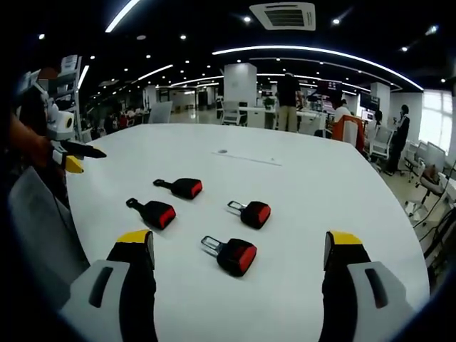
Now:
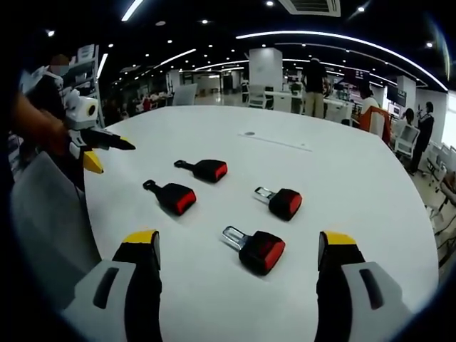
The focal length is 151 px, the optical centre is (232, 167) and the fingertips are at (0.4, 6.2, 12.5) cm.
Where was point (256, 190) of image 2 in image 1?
[228, 204]
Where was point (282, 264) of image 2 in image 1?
[256, 266]
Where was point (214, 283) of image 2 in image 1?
[197, 285]
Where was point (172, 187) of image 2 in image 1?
[153, 204]
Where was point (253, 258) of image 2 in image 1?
[229, 261]
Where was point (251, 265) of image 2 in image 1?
[228, 268]
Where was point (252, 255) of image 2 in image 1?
[228, 259]
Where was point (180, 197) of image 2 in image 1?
[161, 212]
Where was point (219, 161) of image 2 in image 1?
[194, 179]
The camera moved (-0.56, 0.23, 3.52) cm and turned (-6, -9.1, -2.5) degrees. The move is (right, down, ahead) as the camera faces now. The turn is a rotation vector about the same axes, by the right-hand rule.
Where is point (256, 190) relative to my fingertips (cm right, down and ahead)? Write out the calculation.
Match in image 1: (228, 204)
Lens distortion: small
Corrected for the turn = (228, 204) rotated by (6, 9.1, 2.5) degrees = (251, 188)
Parallax in x = 251 − 256 = -5 px, too small to triangulate
Depth by eye ≈ 28.9 cm
Right of the camera = (x − centre x) × depth / focal length = (256 − 232) × 28.9 / 151 = 4.6 cm
Down from the camera = (y − centre y) × depth / focal length = (190 − 167) × 28.9 / 151 = 4.4 cm
Offset = (right, down, depth) − fingertips = (4.6, 4.4, 28.9) − (0.4, 6.2, 12.5) = (4.2, -1.8, 16.4) cm
Between the fingers? no
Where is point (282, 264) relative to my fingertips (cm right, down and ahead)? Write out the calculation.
Match in image 1: (256, 266)
Lens distortion: large, but it mostly cancels out here
Corrected for the turn = (256, 266) rotated by (6, 9.1, 2.5) degrees = (275, 249)
Parallax in y = 249 − 264 = -15 px
Pixels from centre = 249 − 167 = 82 px
Depth = (focal length × move down − pixels from centre × move ahead) / parallax = (151 × 0.23 − 82 × 3.52) / (-15) = (34.73 − 288.64) / (-15) = -253.91 / (-15) = 16.9 cm
Right of the camera ≈ 6.9 cm
Down from the camera ≈ 13.5 cm
Offset = (right, down, depth) − fingertips = (6.9, 13.5, 16.9) − (0.4, 6.2, 12.5) = (6.5, 7.3, 4.4) cm
Between the fingers? no
